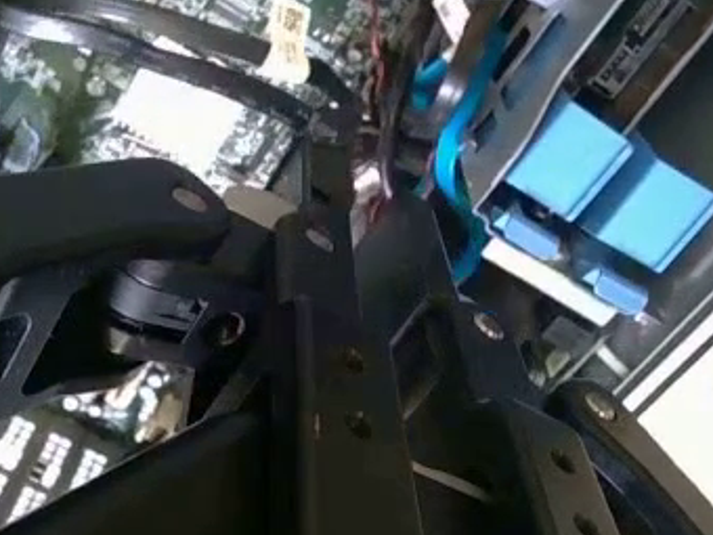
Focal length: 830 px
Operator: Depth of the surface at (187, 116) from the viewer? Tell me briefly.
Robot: 343 mm or so.
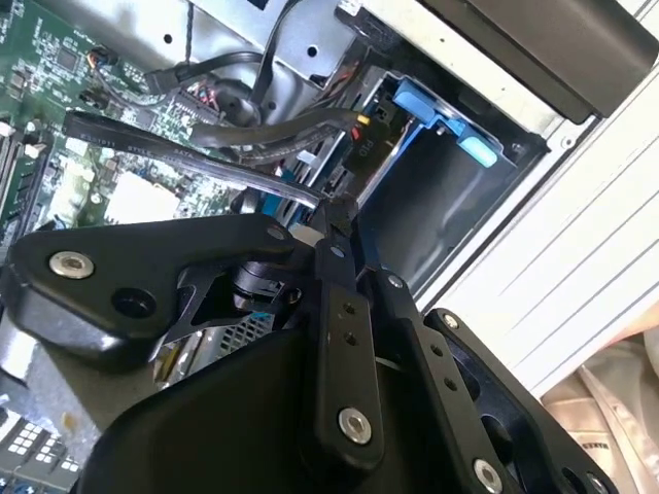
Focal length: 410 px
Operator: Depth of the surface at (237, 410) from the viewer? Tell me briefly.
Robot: 65 mm or so.
